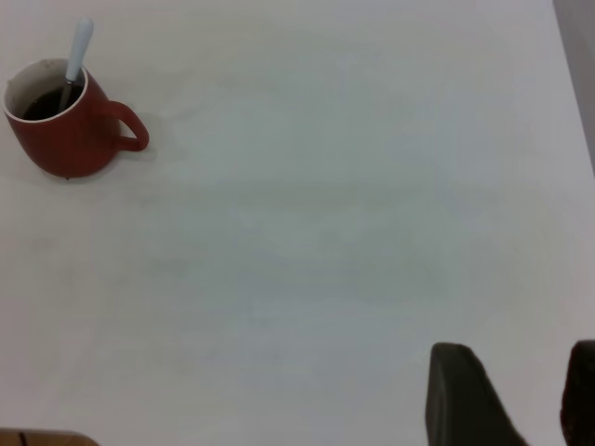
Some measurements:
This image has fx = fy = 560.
The distance between the lens and the spot at column 161, row 111 is 24 inches.
The z-distance from the camera to the spot at column 130, row 73 is 25 inches.
Along the camera's viewing axis, the spot at column 556, row 209 is 21 inches out.
Ranking the spot at column 218, row 369 and the spot at column 534, row 58 by depth, the farther comes out as the spot at column 534, row 58.
The Euclidean distance from the spot at column 130, row 73 to the spot at column 556, row 209 measures 18 inches.
The estimated depth of the spot at column 44, row 267 from the camera is 21 inches.
Between the spot at column 518, row 357 and the spot at column 44, row 267, the distance is 17 inches.
In this image, the depth of the spot at column 518, row 357 is roughly 19 inches.
